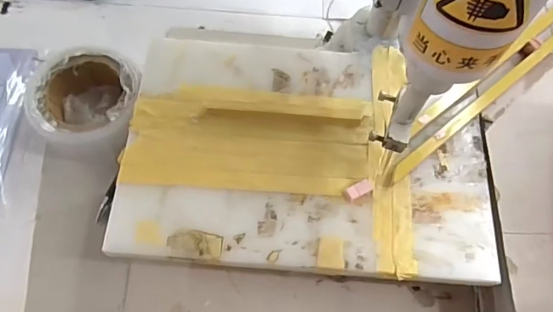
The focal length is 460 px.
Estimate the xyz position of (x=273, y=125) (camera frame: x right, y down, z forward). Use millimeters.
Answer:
(-2, -25, 385)

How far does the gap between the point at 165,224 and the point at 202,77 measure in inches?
5.27

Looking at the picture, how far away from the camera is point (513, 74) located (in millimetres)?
412

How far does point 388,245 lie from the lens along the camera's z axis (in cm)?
35.1

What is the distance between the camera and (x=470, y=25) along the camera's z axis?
210mm

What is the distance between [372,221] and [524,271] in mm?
118

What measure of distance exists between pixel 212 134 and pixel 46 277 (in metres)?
0.186

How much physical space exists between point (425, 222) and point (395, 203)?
0.028 metres

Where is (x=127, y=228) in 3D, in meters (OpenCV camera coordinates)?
(-0.114, 0.055, 0.350)

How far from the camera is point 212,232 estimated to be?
13.79 inches

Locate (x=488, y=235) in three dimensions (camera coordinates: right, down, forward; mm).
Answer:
(164, 61, 356)

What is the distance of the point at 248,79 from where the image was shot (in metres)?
0.406

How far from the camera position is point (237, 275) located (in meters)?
0.398

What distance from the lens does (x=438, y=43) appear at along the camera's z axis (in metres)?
0.230

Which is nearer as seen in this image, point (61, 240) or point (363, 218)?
point (363, 218)

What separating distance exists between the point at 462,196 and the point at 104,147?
0.994 ft

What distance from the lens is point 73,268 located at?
393mm

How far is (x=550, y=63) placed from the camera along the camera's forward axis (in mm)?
424

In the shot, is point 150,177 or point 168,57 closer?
point 150,177

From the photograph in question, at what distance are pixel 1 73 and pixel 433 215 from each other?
1.417 feet
